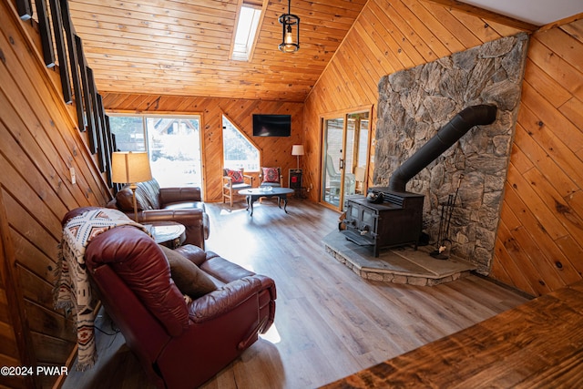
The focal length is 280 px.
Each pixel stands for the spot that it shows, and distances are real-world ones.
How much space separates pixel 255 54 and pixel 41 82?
12.8 feet

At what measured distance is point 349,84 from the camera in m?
5.35

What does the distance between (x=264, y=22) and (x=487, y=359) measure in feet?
17.0

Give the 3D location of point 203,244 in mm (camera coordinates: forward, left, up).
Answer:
(3432, 1073, -612)

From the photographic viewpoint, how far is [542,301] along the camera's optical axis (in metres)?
1.01

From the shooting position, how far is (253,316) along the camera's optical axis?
73.0 inches

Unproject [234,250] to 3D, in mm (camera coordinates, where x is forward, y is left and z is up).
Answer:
(3814, 773, -766)

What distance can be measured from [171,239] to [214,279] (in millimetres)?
769

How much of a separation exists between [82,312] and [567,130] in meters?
3.72

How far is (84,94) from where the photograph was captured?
2.73 metres

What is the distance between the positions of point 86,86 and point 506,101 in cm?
413

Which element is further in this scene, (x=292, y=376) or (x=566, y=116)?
(x=566, y=116)

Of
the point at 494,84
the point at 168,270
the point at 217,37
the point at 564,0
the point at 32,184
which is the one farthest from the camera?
the point at 217,37

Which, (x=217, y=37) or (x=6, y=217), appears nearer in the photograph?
(x=6, y=217)

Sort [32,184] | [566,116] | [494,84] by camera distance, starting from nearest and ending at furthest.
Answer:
[32,184], [566,116], [494,84]

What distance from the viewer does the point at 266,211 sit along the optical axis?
6016mm

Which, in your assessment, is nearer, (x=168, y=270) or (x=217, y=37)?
(x=168, y=270)

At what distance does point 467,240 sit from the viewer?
10.7 ft

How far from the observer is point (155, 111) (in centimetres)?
621

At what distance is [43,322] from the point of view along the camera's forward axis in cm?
164

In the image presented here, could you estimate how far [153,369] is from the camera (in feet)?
4.70

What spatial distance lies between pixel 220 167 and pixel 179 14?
3.37m

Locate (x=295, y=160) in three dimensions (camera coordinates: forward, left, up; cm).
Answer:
(762, -11, 91)
